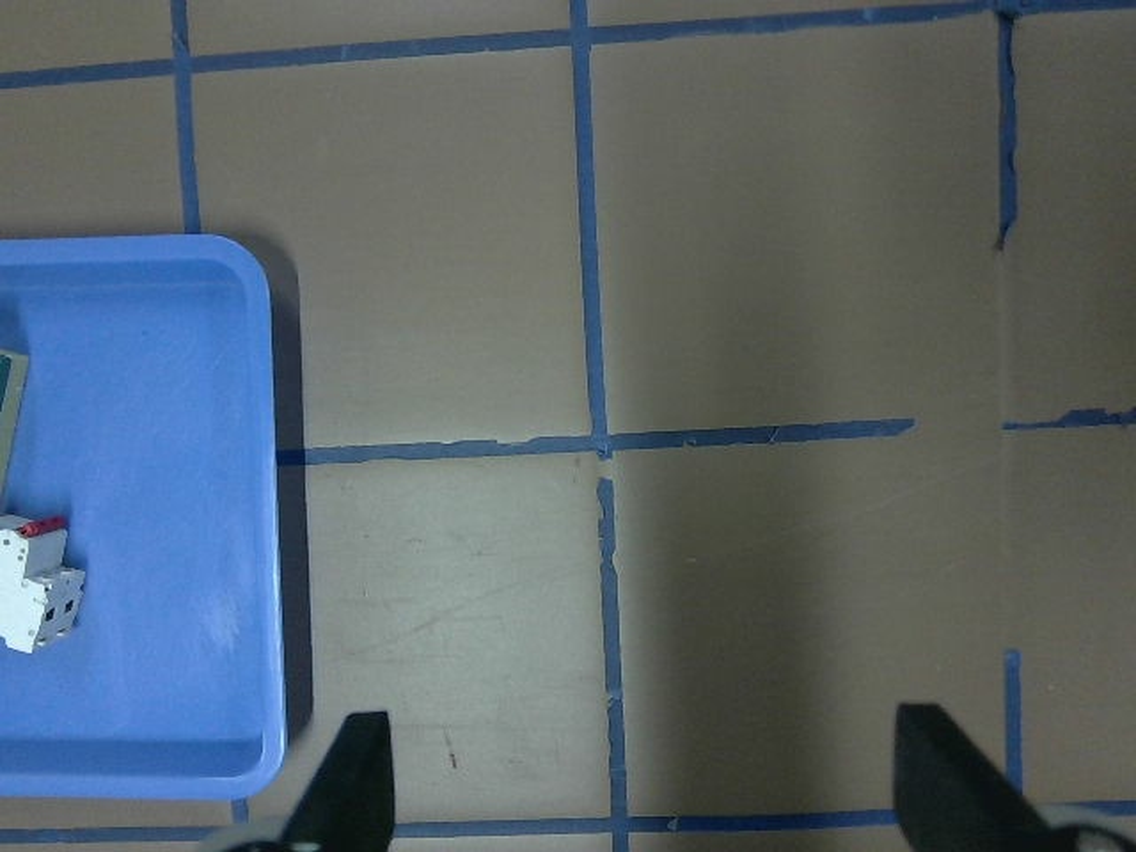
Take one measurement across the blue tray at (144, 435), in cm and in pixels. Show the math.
Actual size: about 33.3 cm
Edge pixels: (142, 238), (142, 796)
Size in pixels = 796 - 238 = 558 px
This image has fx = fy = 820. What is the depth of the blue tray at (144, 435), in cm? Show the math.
Distance = focal length * actual size / size in pixels = 820 * 33.3 / 558 = 48.9 cm
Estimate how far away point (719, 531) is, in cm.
49.6
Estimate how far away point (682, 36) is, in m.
0.476
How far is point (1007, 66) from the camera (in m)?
0.470
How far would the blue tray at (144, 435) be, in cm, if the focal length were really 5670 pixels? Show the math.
Distance = focal length * actual size / size in pixels = 5670 * 33.3 / 558 = 338.4 cm
